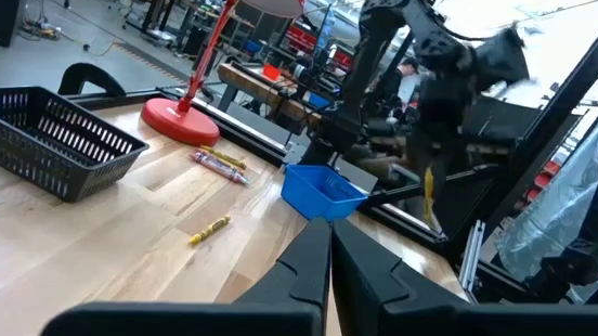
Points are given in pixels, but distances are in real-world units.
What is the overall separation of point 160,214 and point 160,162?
0.138 meters

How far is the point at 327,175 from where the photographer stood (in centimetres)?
72.3

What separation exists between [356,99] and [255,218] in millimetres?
359

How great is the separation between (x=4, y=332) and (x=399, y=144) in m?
0.449

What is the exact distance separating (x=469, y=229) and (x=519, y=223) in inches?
98.77

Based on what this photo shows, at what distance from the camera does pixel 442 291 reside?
0.203ft

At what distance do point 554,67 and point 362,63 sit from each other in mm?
4571

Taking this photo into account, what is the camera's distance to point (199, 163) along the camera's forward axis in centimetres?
59.3

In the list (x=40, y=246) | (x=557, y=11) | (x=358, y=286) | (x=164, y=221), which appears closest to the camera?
(x=358, y=286)

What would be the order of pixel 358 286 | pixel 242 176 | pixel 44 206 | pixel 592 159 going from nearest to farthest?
pixel 358 286, pixel 44 206, pixel 242 176, pixel 592 159

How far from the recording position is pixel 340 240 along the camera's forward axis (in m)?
0.085

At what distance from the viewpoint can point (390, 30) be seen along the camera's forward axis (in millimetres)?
718

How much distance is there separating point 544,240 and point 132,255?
2.915 metres

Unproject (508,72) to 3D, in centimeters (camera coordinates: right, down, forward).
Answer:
(26.3, -12.0, 43.6)

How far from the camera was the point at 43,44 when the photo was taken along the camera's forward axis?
3346mm

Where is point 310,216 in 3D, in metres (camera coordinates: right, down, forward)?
(0.019, 0.082, 0.598)

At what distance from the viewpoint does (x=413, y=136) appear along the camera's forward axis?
470 millimetres

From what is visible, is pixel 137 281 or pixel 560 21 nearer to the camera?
pixel 137 281

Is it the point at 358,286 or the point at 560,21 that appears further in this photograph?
the point at 560,21

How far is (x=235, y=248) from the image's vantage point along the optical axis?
16.74 inches

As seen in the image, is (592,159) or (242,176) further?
(592,159)

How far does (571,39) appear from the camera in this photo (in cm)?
397.3

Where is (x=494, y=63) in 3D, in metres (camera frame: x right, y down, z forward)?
(0.248, -0.133, 0.443)
